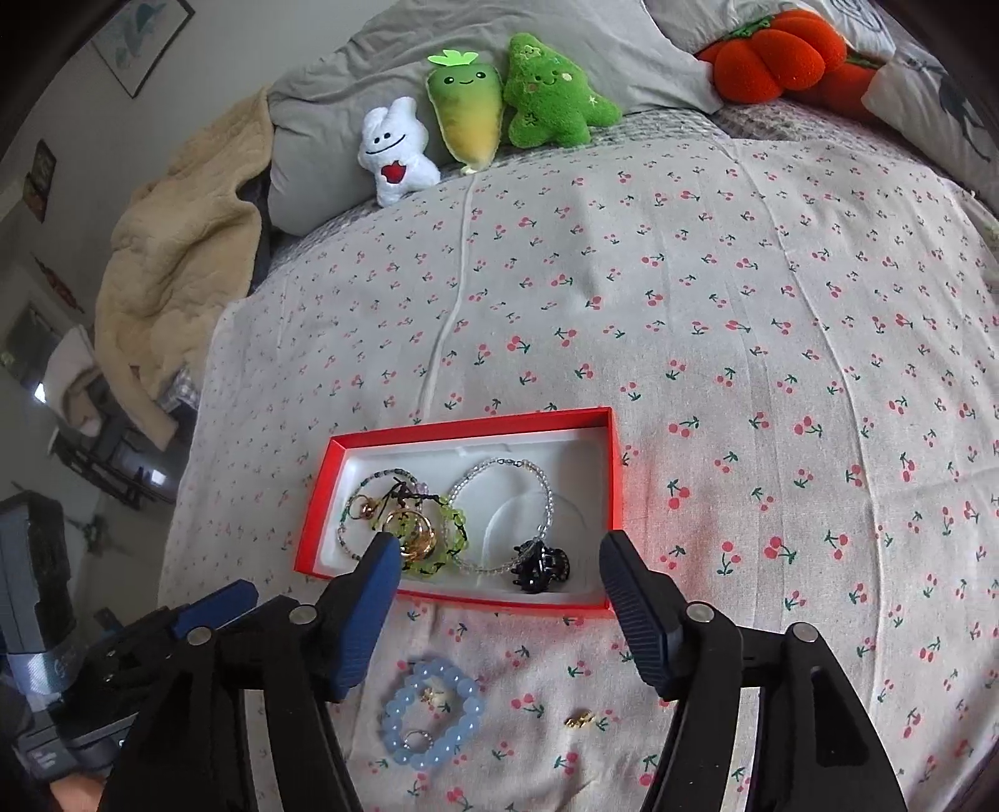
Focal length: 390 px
Distance of the red jewelry box near (615, 474) from the lens? [cm] Reply in plain English.

16.0 centimetres.

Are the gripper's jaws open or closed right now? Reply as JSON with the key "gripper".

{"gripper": "open"}

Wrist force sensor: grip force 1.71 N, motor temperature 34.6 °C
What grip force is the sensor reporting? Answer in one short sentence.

The reported grip force is 1.71 N.

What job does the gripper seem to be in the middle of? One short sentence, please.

It seems to be sorting jewelry and small accessories into or out of a red box on a bed.

Looking at the picture, what's the actual width of the black hair clip near (539, 565)? [cm] Reply in plain English.

Something like 2.5 centimetres.

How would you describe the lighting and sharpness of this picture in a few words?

Soft indoor light, dim edges, slightly soft focus

